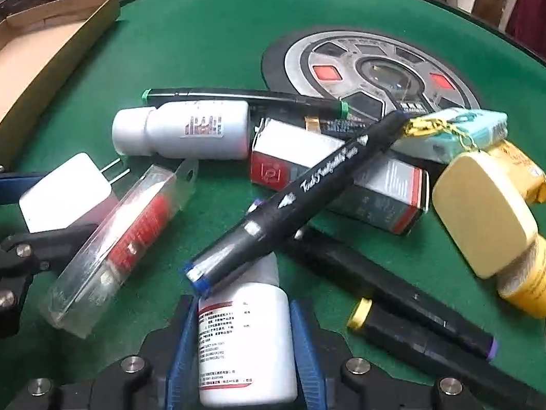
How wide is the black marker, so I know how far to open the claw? It measures about 16 mm.
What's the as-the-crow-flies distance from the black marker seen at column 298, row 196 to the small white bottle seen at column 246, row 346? My estimate is 59 mm.
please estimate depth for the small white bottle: Its depth is about 101 mm.
